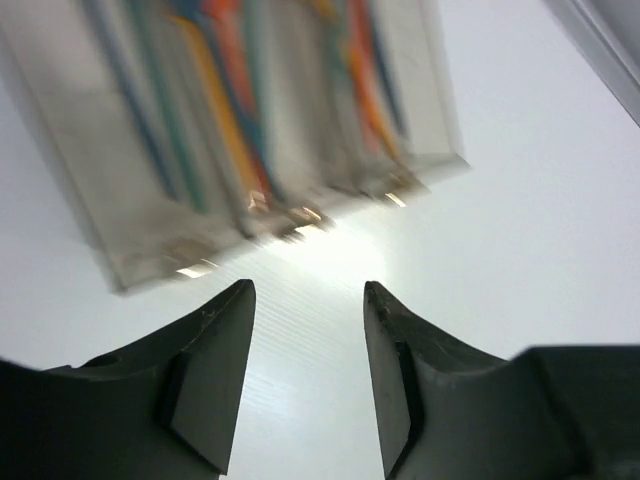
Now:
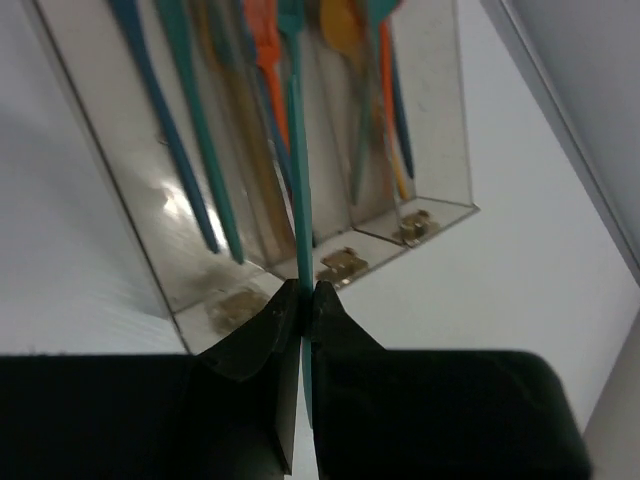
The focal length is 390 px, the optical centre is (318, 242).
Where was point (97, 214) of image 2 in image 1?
[55, 154]
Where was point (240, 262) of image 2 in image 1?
[201, 213]
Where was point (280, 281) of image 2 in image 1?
[236, 230]
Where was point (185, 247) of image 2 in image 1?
[141, 191]
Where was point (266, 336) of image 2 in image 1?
on the gripper
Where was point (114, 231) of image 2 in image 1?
[71, 171]
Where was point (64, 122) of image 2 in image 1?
[22, 69]
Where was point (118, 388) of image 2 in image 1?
on the gripper
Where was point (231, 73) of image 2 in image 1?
[179, 22]
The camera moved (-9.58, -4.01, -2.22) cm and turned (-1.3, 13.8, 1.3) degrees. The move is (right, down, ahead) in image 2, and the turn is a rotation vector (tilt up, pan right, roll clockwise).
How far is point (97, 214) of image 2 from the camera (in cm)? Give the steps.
In image 1: (55, 154)
Lens distortion: small
With the camera's turn undone = (55, 154) rotated by (1.3, -13.8, -1.3) degrees = (-117, 131)
Shift in x = -117 - 97 = -214 px
Pixels from centre = -117 - 318 = -435 px
Depth = (focal length * move right - pixels from centre * move ahead) / shift = (390 * (-9.58) - (-435) * (-2.22)) / (-214) = (-3736.2 - 965.7) / (-214) = -4701.9 / (-214) = 22.0 cm
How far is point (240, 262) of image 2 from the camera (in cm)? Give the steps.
In image 1: (201, 213)
Lens distortion: small
With the camera's turn undone = (201, 213) rotated by (1.3, -13.8, -1.3) degrees = (87, 204)
Shift in x = 87 - 240 = -153 px
Pixels from centre = 87 - 318 = -231 px
Depth = (focal length * move right - pixels from centre * move ahead) / shift = (390 * (-9.58) - (-231) * (-2.22)) / (-153) = (-3736.2 - 512.82) / (-153) = -4249.02 / (-153) = 27.8 cm
